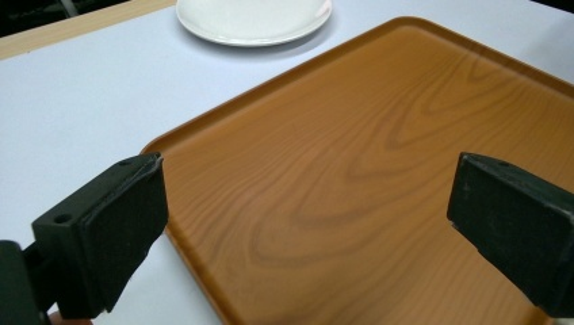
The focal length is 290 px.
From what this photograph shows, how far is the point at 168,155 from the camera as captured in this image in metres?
0.243

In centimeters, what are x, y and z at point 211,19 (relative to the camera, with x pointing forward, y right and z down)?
(38.3, -9.9, -18.8)

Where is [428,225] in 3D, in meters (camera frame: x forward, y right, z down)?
(0.207, 0.100, 0.044)

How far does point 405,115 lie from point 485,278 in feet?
0.482

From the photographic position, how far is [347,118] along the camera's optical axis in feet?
0.883

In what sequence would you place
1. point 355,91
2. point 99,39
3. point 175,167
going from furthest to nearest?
point 99,39
point 355,91
point 175,167

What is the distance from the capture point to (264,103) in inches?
11.07

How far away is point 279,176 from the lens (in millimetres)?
230

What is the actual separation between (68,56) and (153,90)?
127 mm

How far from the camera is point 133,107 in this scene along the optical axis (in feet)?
0.924

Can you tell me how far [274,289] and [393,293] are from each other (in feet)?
0.242

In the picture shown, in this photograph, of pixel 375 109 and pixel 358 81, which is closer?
pixel 375 109

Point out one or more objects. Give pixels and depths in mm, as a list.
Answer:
- white counter cover (87, 102): 286 mm

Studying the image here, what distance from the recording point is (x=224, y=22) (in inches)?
14.88

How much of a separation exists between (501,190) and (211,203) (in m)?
0.180

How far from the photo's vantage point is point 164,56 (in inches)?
13.18

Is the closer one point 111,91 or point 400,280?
point 400,280

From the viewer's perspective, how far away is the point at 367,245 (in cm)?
19.8
